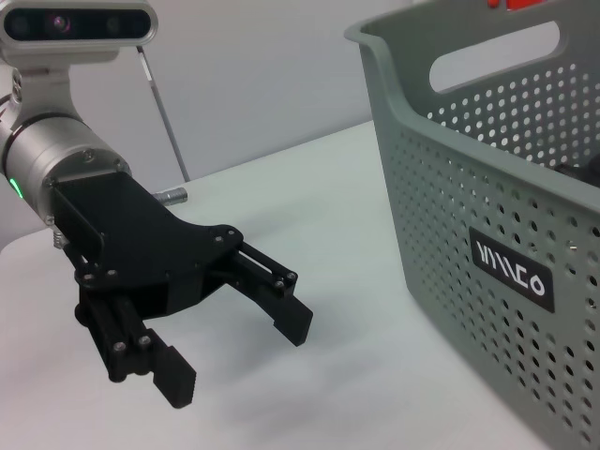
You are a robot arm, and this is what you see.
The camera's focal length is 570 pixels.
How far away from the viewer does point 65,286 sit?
It's roughly 22.3 in from the lens.
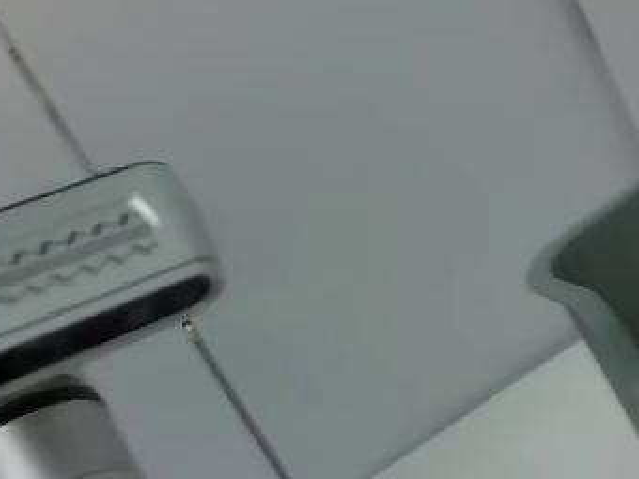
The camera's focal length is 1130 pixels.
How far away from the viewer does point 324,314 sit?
It's roughly 31.1 in from the lens.
